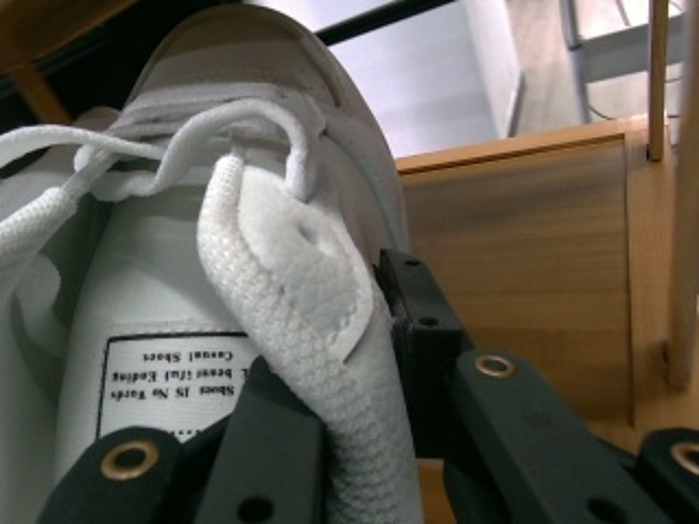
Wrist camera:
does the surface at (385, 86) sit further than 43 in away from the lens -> Yes
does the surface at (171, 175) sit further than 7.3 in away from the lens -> No
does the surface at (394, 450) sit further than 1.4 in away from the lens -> Yes
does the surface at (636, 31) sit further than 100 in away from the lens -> No
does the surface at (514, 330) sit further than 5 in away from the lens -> Yes
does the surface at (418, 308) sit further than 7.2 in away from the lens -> No
